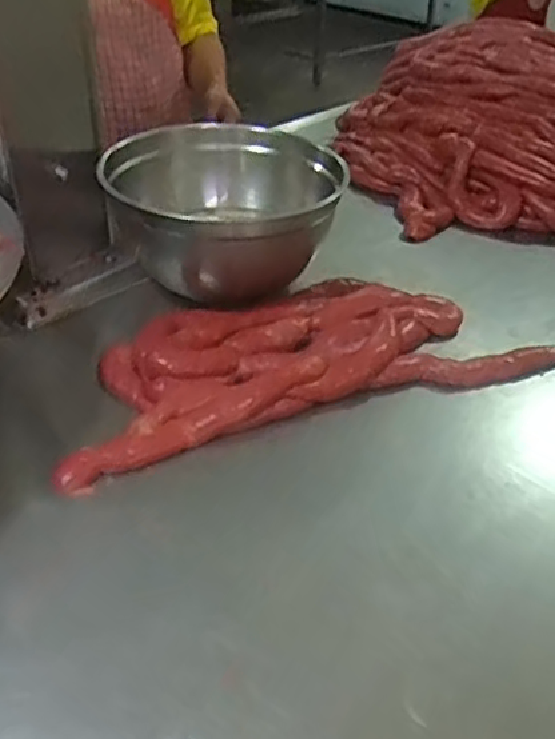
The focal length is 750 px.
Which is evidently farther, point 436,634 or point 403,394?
point 403,394

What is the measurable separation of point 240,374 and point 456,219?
1.802 ft

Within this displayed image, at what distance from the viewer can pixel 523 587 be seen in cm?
62.3

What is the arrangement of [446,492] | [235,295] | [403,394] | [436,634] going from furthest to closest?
[235,295], [403,394], [446,492], [436,634]

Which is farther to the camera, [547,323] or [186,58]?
[186,58]

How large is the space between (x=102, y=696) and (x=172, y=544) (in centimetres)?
14.4

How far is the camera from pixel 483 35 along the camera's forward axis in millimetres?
1339

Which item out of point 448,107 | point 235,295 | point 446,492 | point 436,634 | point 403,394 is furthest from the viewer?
point 448,107

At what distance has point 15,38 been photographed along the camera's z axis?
84.6 cm

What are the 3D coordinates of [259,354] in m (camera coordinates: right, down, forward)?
(-0.020, -0.017, 0.855)

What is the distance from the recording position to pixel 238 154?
1016 millimetres

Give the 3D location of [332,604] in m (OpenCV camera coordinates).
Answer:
(0.045, 0.192, 0.600)

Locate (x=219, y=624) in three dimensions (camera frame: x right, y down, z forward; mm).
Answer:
(-46, 202, 584)

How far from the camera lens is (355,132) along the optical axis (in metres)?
1.404

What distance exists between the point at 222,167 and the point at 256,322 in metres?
0.257

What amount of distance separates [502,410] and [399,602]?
291 millimetres

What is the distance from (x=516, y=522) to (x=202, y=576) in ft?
0.966

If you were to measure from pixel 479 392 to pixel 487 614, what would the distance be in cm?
29.3

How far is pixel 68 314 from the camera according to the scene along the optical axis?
91.8cm

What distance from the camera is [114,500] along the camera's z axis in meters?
0.707

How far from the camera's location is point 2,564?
0.661 meters

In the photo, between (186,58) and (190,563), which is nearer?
(190,563)

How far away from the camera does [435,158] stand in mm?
1252
